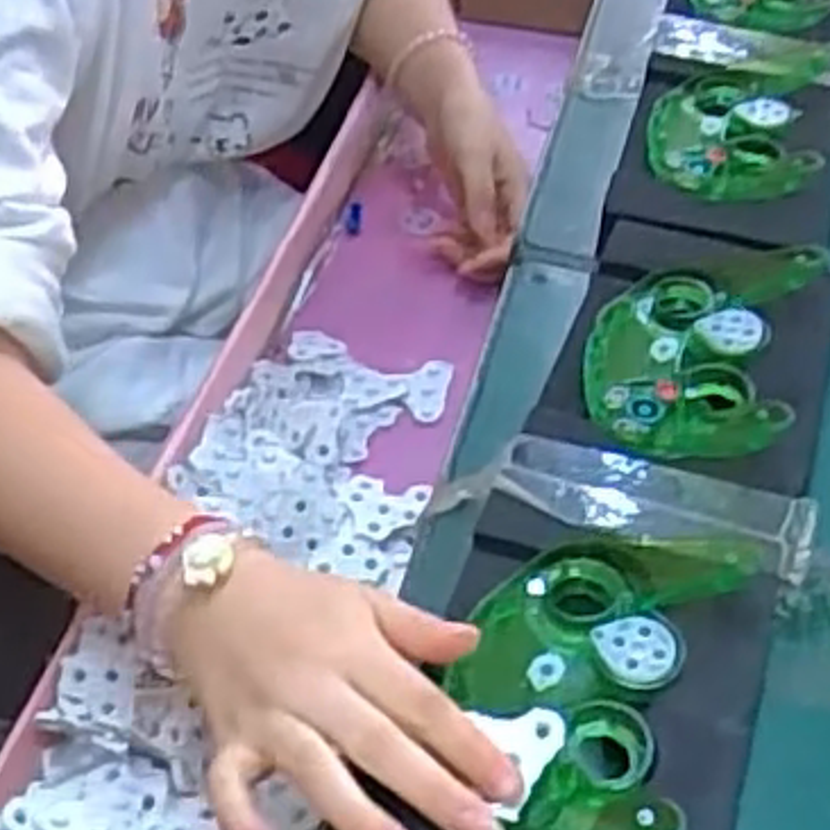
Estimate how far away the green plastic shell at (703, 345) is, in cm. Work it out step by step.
Edge pixels: (593, 422), (825, 257)
True span ~ 13.4 cm
Span in the image = sqrt((825 - 593)**2 + (422 - 257)**2) = 285 px
Focal length ~ 1350 px
Distance = focal length * true span / span in the image = 1350 * 13.4 / 285 = 63.5 cm
